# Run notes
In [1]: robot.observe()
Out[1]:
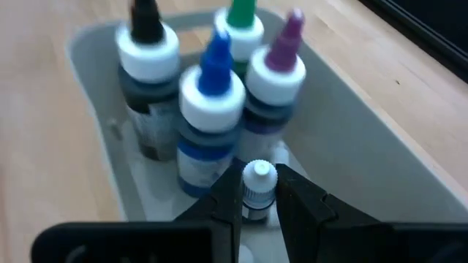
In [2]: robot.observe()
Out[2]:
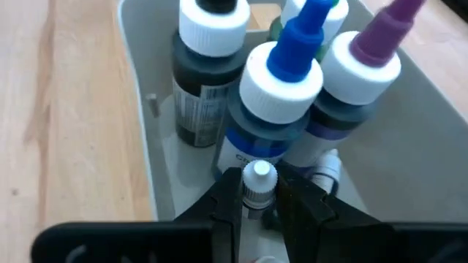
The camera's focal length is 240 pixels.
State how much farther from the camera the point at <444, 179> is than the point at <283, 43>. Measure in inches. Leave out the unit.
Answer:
1.9
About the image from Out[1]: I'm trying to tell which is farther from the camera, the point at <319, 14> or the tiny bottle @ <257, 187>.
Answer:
point at <319, 14>
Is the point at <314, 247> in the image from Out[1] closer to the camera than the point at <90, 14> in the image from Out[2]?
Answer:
yes
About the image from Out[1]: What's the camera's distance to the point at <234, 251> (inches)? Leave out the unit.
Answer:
2.6
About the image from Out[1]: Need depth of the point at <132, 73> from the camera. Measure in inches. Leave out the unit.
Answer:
4.5
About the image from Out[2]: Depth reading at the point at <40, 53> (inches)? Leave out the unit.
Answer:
7.4
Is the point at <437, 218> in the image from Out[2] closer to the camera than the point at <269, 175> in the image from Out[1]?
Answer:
no
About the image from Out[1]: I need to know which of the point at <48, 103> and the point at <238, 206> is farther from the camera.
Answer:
point at <48, 103>
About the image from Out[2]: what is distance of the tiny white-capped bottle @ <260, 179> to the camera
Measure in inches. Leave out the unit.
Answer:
3.5
